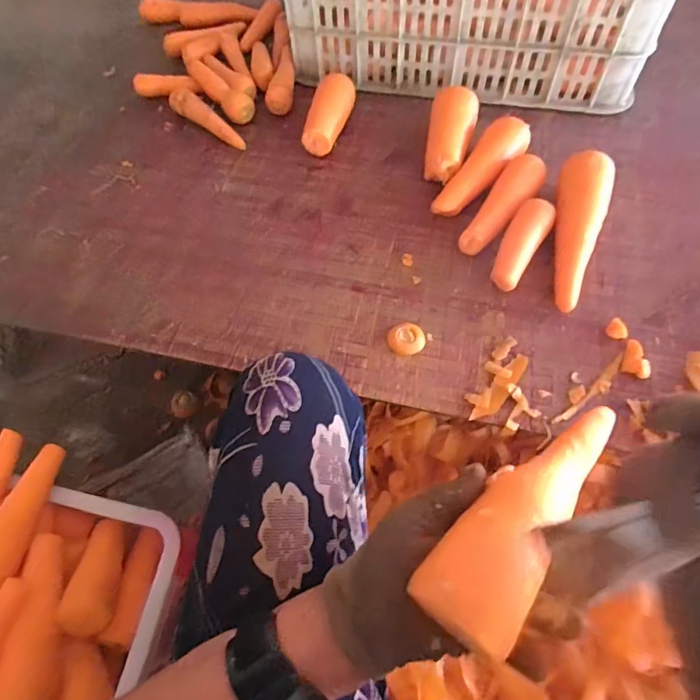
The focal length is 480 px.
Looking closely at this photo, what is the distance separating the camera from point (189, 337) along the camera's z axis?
51.3 cm

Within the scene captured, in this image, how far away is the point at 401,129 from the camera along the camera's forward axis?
693mm

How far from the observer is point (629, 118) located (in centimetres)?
66.8

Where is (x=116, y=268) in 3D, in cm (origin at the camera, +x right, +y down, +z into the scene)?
(-27.6, -9.6, 56.3)

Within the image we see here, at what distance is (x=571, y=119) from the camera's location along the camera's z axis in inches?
26.62

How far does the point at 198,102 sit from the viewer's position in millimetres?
682

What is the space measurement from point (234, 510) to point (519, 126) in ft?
1.785

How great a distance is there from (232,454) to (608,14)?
26.35 inches

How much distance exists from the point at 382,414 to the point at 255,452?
0.202 m

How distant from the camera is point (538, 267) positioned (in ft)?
1.773

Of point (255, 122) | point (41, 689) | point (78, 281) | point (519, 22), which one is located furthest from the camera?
point (255, 122)

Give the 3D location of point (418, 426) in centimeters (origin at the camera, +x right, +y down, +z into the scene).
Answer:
(7.4, 8.3, 51.8)

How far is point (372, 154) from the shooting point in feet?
2.174

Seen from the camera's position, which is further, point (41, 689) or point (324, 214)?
point (324, 214)

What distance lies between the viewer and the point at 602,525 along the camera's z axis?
0.767 feet

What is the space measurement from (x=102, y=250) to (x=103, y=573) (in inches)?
14.46

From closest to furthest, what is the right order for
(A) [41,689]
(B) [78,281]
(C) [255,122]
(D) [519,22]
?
1. (A) [41,689]
2. (B) [78,281]
3. (D) [519,22]
4. (C) [255,122]

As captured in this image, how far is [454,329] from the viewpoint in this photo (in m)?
0.510

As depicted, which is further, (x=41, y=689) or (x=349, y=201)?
(x=349, y=201)

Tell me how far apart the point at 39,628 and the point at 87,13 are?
978 millimetres

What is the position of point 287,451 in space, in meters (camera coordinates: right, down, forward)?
(-0.046, 0.075, 0.354)

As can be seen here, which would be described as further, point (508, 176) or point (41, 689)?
point (508, 176)

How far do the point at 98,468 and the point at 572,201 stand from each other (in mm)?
834
